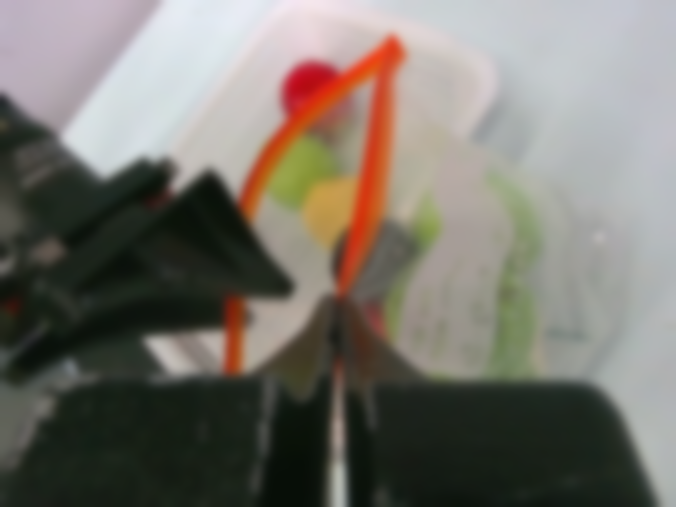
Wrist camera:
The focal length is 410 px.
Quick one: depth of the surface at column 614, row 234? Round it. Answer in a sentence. As far as I can tell, the surface at column 614, row 234 is 0.33 m from the camera.
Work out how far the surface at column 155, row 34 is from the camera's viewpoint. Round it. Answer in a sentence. From the viewpoint of this photo, the surface at column 155, row 34 is 0.70 m away.
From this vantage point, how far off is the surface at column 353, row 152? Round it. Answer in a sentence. Measured from the camera, the surface at column 353, row 152 is 0.44 m away.
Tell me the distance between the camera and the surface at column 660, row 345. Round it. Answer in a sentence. The depth of the surface at column 660, row 345 is 0.30 m.
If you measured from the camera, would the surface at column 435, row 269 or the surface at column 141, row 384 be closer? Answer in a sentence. Of the surface at column 435, row 269 and the surface at column 141, row 384, the camera is closer to the surface at column 141, row 384.
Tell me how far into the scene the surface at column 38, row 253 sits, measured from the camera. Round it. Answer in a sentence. From where the picture was taken, the surface at column 38, row 253 is about 0.14 m away.
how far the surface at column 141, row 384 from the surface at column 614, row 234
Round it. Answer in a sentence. Between the surface at column 141, row 384 and the surface at column 614, row 234, the distance is 0.38 m.
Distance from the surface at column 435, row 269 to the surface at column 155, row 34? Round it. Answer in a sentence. A string stretched from the surface at column 155, row 34 to the surface at column 435, row 269 would measure 0.71 m.
